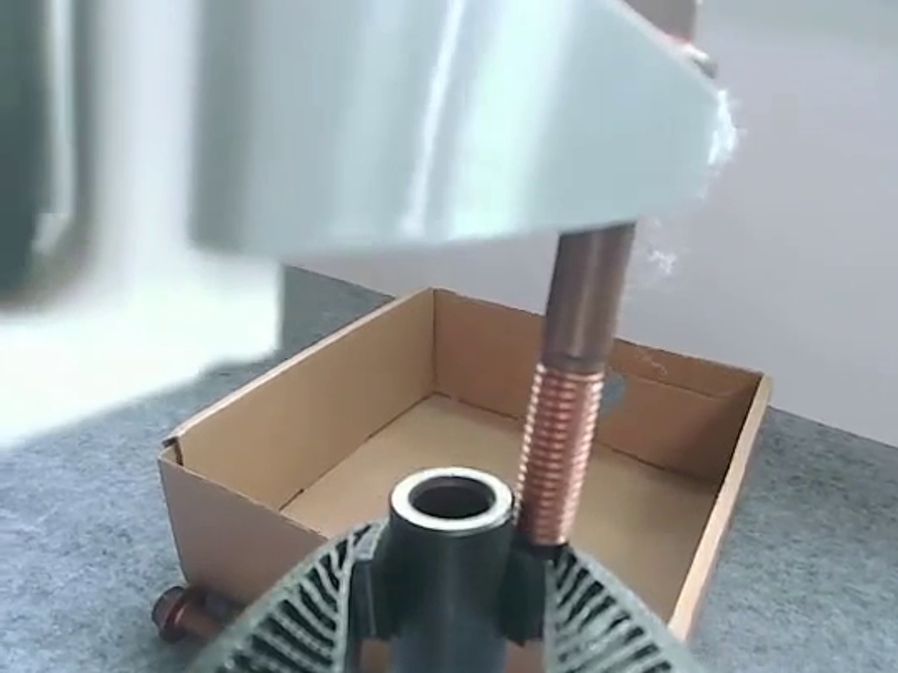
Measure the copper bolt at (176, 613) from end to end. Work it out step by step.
Actual size ≈ 1.9 cm
Edges: (152, 616), (207, 611)
Size in the image = √((207 - 152)² + (616 - 611)²) = 55 px
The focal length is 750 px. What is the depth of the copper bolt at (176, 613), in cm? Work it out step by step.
Distance = focal length · actual size / size in the image = 750 · 1.9 / 55 = 25.9 cm
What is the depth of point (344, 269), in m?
0.56
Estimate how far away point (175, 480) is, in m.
0.26
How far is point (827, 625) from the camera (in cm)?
30.7
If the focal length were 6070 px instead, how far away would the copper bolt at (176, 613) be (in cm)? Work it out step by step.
Distance = focal length · actual size / size in the image = 6070 · 1.9 / 55 = 209.7 cm
